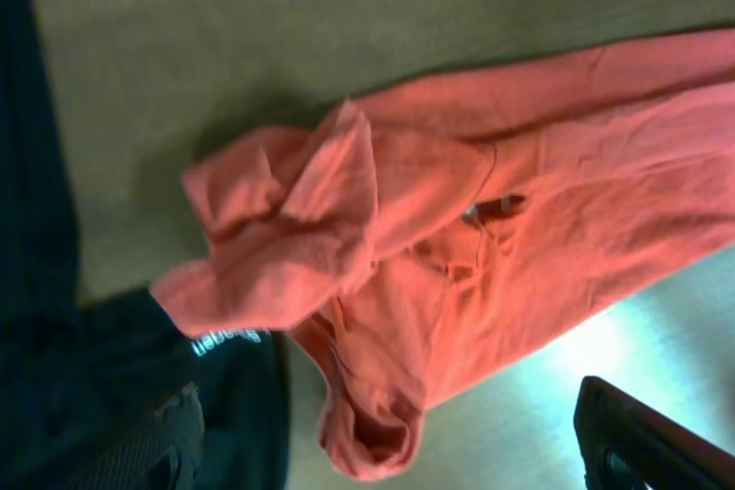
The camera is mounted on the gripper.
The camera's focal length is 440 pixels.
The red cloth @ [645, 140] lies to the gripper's right.
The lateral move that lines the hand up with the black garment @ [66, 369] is 19.6cm to the left.
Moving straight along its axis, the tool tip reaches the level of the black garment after 13.3cm.
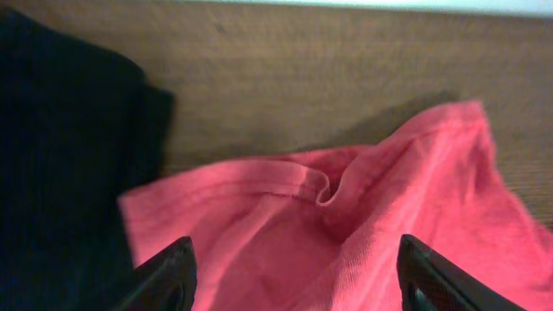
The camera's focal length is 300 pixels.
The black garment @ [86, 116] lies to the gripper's left.
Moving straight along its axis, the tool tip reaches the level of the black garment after 4.1cm.
